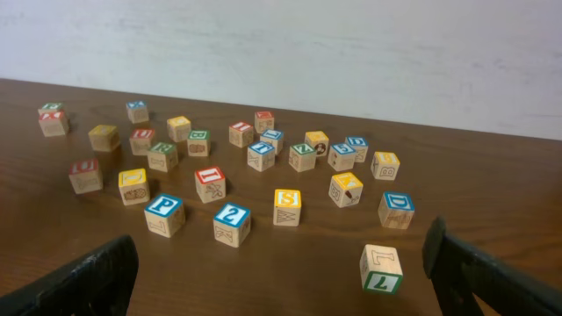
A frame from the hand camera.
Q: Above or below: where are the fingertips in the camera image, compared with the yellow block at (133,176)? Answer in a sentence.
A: The fingertips appear below the yellow block at (133,176) in the camera image.
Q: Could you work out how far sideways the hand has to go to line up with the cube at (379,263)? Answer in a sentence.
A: The arm's lateral step to align the jaws with the cube at (379,263) is 9.2 centimetres right.
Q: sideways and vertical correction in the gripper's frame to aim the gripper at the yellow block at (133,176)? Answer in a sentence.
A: To line the gripper up with the yellow block at (133,176) in its own frame, it should move 17.5 centimetres left and 9.2 centimetres down.
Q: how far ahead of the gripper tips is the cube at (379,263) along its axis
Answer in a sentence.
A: Along the gripper's pointing direction, the cube at (379,263) lies ahead of the fingertips by 12.4 centimetres.
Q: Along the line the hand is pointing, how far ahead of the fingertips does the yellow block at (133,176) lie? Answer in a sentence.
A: In the gripper's forward direction, the gap from the tips to the yellow block at (133,176) measures 22.7 centimetres.
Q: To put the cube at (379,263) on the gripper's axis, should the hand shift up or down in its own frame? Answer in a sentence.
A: For pointing at the cube at (379,263), the required vertical shift in the gripper's own frame is down.
